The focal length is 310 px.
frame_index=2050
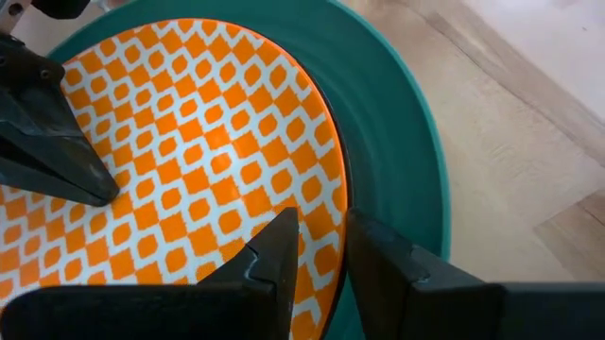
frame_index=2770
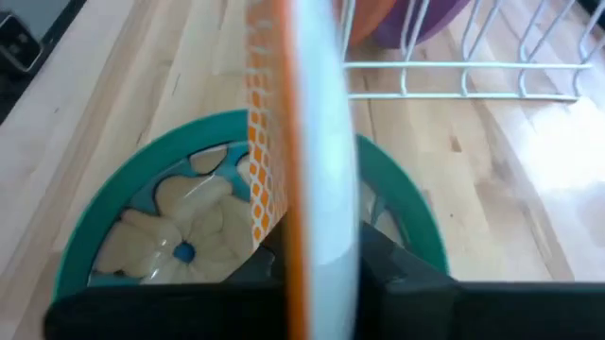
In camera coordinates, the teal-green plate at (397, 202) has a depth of 23.8 cm.
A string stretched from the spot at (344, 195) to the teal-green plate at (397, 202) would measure 17.6 cm.
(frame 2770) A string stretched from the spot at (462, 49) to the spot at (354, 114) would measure 18.3 cm.
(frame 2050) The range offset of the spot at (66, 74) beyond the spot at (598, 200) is 3.7 cm.
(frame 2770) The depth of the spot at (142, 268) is 20.7 cm.
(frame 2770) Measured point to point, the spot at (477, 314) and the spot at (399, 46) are 37.4 cm apart.
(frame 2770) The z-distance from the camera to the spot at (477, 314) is 3.5 cm.
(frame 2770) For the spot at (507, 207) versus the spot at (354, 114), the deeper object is the spot at (354, 114).
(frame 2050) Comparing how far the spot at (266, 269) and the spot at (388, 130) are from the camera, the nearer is the spot at (266, 269).
